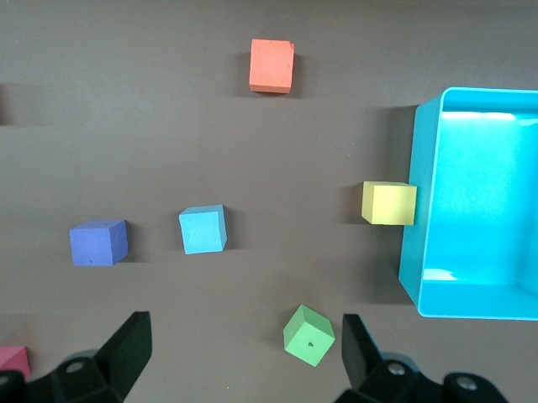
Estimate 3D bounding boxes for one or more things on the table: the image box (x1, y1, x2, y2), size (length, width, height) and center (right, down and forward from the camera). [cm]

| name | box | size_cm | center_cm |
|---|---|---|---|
| yellow cube | [361, 181, 417, 225] | [6.8, 6.2, 6.4] | [18.1, -0.2, 50.7] |
| purple blue cube | [70, 220, 128, 266] | [6.6, 6.5, 6.1] | [-26.7, 6.2, 52.3] |

